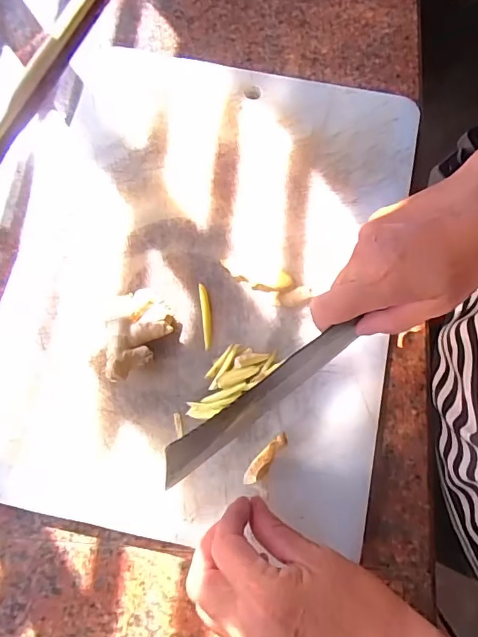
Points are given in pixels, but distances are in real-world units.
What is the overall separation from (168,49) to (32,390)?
1.154 feet

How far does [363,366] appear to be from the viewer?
1.153ft

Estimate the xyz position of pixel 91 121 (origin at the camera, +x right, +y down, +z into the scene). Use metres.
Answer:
(-0.136, -0.182, 0.436)

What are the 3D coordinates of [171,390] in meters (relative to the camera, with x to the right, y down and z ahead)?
(-0.051, 0.054, 0.356)

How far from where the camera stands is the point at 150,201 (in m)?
0.401

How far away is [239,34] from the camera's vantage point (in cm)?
47.0

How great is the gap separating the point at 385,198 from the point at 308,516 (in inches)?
10.17

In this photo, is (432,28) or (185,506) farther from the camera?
(432,28)

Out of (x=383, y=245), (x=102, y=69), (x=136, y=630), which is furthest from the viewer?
(x=102, y=69)

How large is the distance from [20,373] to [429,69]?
4.715 feet

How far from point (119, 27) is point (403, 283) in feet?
1.327

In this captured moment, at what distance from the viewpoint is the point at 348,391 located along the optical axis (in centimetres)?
35.0

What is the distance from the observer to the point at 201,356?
0.362 meters

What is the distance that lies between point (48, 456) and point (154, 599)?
12.6 cm

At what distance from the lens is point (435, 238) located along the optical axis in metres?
0.260

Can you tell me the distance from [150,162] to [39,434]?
9.45 inches

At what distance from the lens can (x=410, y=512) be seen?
34.5 cm

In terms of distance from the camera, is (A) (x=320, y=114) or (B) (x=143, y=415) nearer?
(B) (x=143, y=415)

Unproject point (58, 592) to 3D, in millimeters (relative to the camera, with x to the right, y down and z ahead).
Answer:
(-128, 195, 342)

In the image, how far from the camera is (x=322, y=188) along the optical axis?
1.309ft

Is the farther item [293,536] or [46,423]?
[46,423]

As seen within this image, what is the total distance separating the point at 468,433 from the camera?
0.940 ft

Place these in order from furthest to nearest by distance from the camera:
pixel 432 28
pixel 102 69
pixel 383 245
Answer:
pixel 432 28 → pixel 102 69 → pixel 383 245
